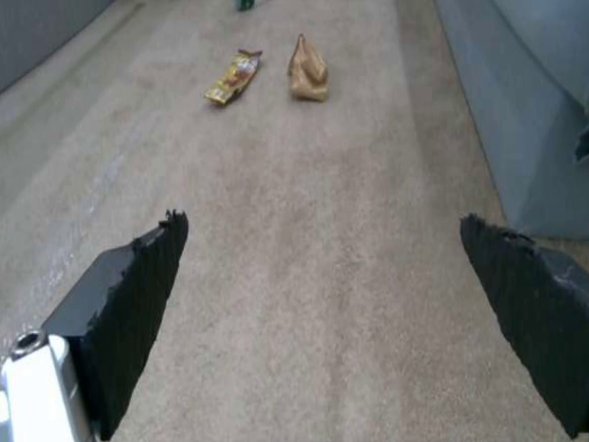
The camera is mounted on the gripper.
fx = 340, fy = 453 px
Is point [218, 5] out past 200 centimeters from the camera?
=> no
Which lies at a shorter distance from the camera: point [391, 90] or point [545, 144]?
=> point [545, 144]
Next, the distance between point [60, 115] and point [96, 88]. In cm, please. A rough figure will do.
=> 12 centimeters
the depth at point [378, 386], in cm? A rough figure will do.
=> 39 centimeters
